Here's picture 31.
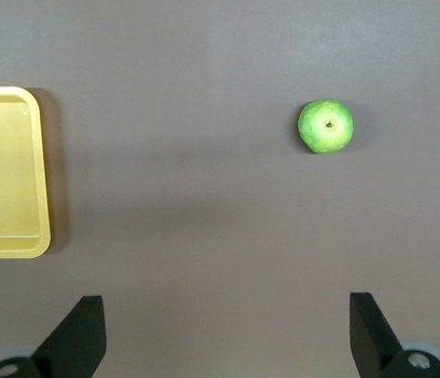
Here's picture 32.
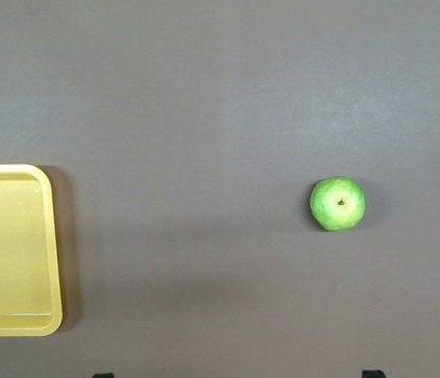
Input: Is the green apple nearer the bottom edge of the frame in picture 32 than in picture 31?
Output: Yes
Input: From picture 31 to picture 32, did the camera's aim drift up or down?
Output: Up
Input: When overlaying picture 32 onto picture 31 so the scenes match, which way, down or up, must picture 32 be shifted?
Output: Up
